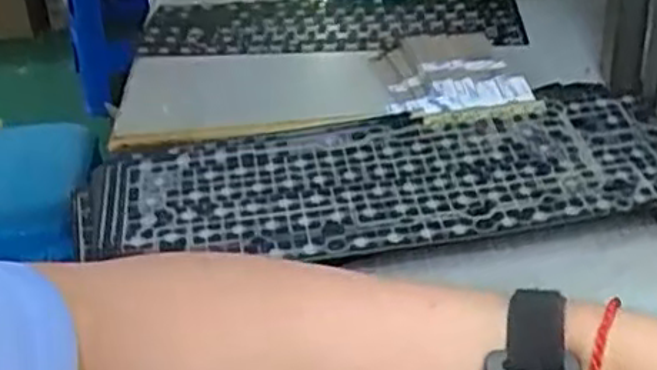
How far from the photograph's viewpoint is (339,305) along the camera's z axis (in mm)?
350

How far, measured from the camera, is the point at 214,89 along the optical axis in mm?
744

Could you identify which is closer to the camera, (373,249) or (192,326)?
(192,326)

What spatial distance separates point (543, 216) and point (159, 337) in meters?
0.242

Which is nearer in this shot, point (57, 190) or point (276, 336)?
point (276, 336)

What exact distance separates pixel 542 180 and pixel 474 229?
0.060 meters

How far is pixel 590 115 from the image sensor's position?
1.887 feet

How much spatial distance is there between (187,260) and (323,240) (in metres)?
0.128

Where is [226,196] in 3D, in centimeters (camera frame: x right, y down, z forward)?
(-6.1, 0.7, 51.2)

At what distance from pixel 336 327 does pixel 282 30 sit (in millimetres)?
459

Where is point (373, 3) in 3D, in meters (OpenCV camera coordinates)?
(0.042, -0.170, 0.798)

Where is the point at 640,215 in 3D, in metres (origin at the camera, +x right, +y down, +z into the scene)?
(0.184, 0.018, 0.501)

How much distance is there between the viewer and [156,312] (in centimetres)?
35.8

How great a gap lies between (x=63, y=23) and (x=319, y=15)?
1.739 meters

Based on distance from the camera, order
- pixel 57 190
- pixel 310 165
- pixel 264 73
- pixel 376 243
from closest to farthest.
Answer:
pixel 376 243
pixel 310 165
pixel 264 73
pixel 57 190

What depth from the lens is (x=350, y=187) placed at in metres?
0.518

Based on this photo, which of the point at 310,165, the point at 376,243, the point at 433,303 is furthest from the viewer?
the point at 310,165

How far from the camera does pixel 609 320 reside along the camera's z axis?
0.326 metres

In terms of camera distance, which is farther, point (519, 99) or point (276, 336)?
point (519, 99)

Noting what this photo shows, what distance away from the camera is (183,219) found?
1.638 ft

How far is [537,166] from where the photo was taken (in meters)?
0.530

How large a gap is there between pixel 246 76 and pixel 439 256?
12.26 inches

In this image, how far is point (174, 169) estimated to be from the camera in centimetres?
53.8
